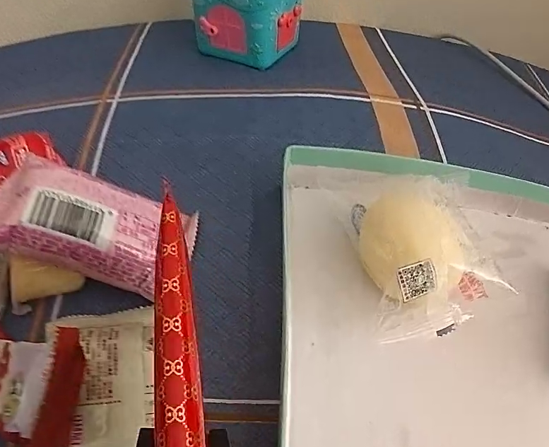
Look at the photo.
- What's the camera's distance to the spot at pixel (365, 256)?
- 8 in
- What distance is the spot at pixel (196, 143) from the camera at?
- 11 in
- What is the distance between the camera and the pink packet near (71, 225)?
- 7 in
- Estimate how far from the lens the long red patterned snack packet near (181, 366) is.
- 4 in
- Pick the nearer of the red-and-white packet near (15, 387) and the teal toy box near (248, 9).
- the red-and-white packet
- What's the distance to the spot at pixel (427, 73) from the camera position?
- 15 in
